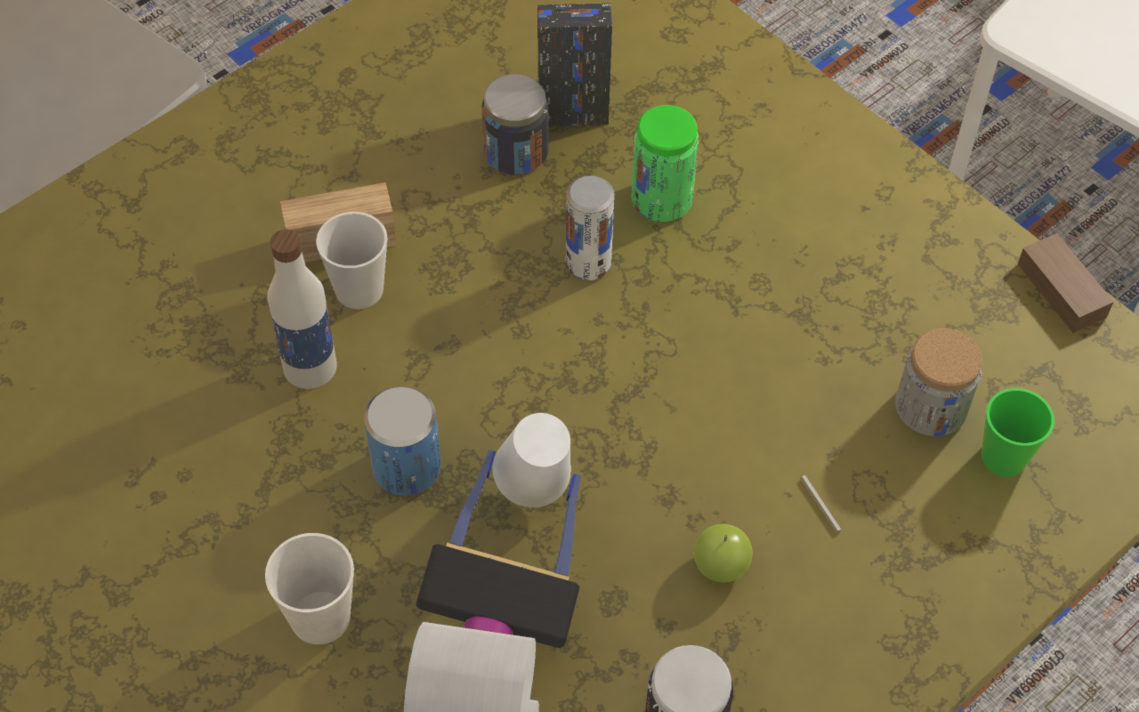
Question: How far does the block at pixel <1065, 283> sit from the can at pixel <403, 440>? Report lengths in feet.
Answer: 2.6

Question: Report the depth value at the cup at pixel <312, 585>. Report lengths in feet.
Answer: 6.2

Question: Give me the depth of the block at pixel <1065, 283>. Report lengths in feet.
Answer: 6.9

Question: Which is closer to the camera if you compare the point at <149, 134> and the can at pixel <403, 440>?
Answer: can at pixel <403, 440>

